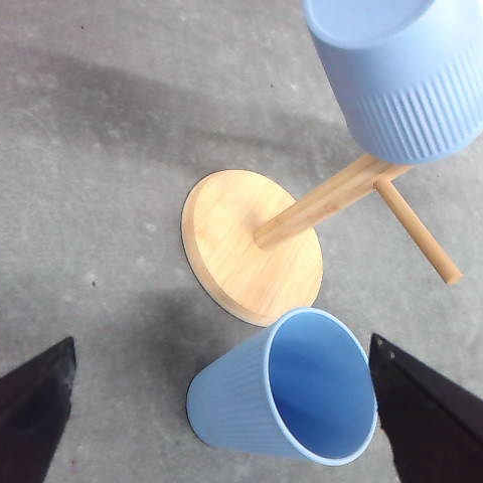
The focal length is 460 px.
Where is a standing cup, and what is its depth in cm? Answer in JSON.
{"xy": [291, 404], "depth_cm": 32.0}
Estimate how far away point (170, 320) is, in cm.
34.3
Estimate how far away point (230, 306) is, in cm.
36.9
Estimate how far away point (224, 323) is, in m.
0.368
